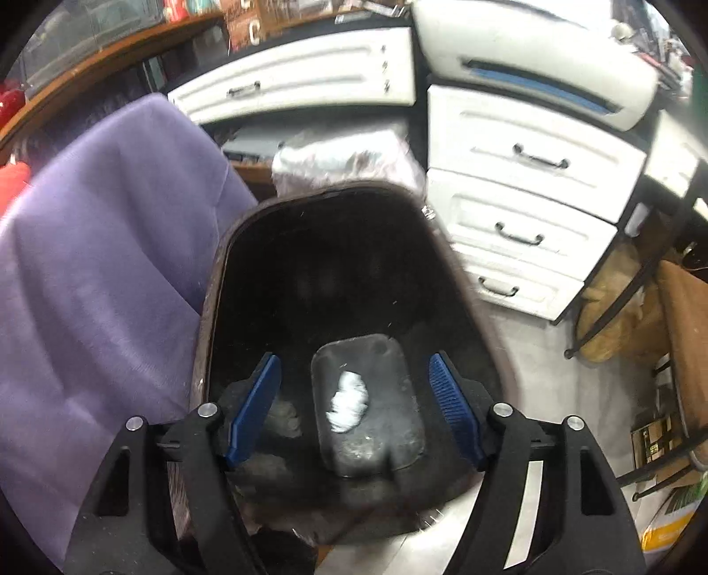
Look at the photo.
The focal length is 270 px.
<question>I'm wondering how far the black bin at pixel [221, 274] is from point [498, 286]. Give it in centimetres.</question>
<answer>~64.1 cm</answer>
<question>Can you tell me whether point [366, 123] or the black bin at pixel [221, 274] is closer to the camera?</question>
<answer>the black bin at pixel [221, 274]</answer>
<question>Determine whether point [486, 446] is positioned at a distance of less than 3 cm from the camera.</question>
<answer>no</answer>
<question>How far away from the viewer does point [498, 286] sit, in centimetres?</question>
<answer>~63.5 cm</answer>
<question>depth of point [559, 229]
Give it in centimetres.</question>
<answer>~43.4 cm</answer>
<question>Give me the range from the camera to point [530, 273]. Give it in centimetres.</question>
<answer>~55.4 cm</answer>
